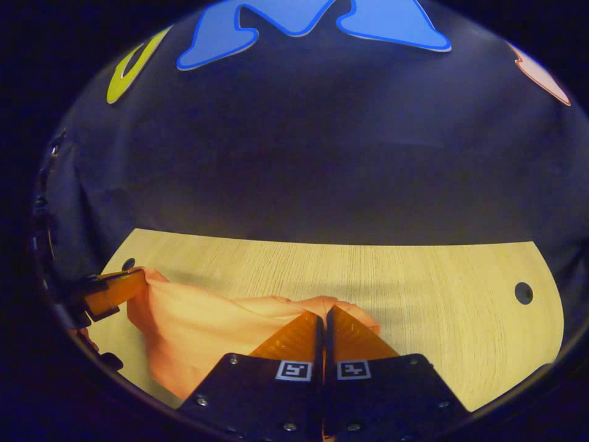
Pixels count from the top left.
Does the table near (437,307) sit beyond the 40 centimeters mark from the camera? No.
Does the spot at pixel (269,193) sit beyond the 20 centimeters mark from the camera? Yes.
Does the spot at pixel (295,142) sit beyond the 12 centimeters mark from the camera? Yes.
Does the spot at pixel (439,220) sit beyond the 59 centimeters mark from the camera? No.
